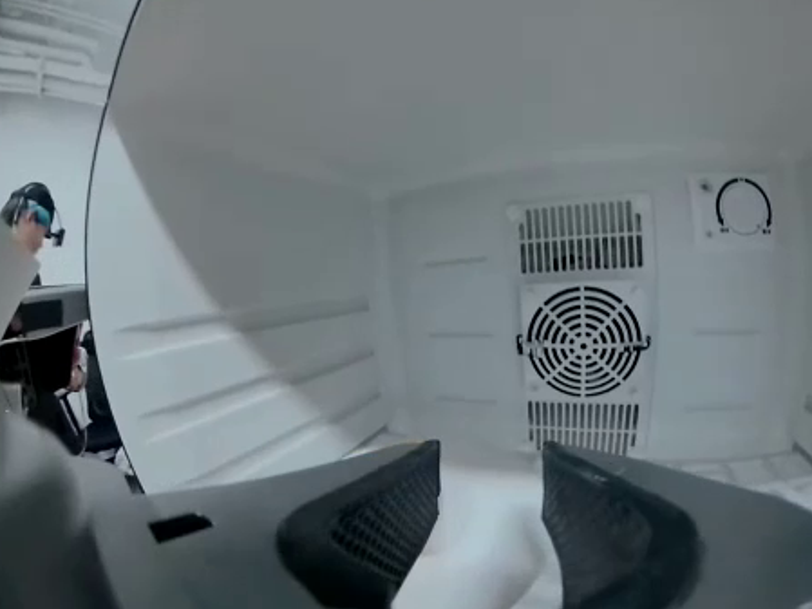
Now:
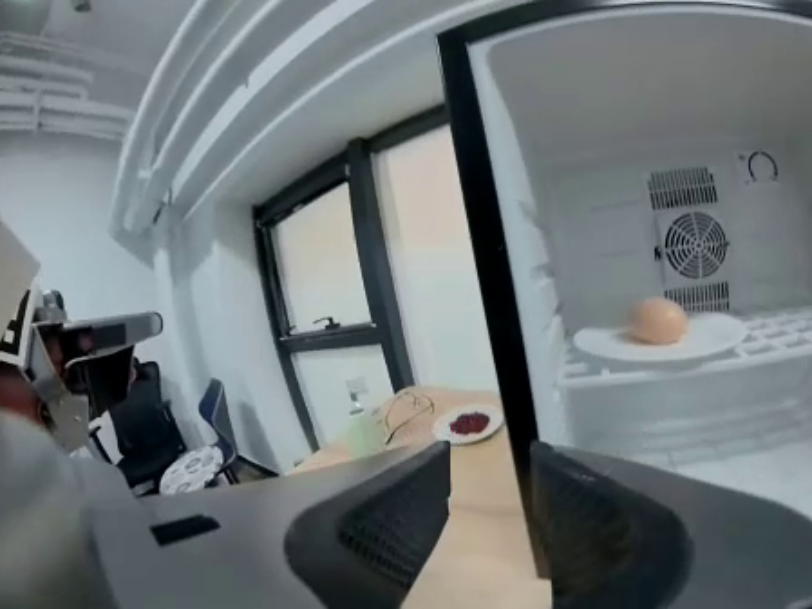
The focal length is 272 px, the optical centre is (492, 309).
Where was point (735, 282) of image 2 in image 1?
[652, 406]
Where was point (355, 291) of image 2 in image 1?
hidden
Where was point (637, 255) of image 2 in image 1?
[491, 343]
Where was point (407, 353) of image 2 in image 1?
hidden
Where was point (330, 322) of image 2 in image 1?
hidden
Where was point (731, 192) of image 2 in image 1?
[675, 251]
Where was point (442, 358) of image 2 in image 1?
hidden
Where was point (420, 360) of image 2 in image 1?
hidden
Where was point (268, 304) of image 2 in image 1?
hidden
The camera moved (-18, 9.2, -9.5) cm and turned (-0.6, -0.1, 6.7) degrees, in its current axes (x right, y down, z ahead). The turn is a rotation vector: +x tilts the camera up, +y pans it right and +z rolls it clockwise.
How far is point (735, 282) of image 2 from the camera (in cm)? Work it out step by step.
Same point in image 1: (652, 406)
Lens distortion: too large to triangulate
Estimated depth ≈ 27.8 cm
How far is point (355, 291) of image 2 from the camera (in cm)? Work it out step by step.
Same point in image 1: hidden, so can't triangulate
Estimated depth ≈ 123.1 cm
